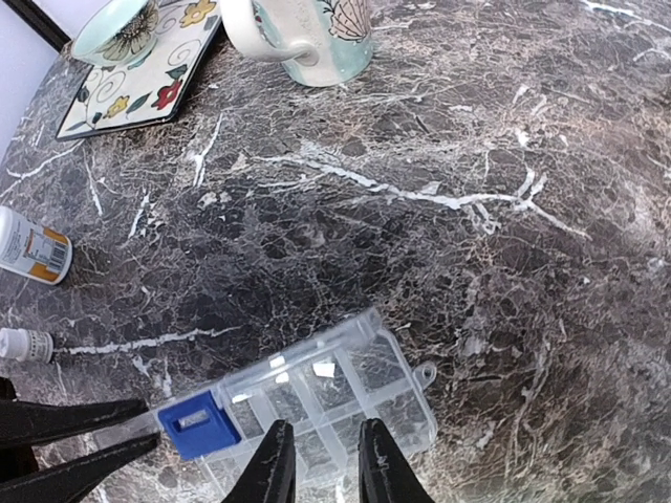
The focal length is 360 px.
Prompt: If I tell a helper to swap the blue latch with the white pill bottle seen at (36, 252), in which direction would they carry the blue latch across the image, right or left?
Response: left

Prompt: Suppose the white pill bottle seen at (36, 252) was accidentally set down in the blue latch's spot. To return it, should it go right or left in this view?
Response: left

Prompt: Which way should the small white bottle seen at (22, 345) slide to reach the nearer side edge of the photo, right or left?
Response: left

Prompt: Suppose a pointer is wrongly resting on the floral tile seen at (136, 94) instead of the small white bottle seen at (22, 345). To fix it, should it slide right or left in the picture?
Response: left

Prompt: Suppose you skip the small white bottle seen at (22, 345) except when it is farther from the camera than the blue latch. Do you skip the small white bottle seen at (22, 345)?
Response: no

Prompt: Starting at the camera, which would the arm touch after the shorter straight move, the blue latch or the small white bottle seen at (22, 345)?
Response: the blue latch

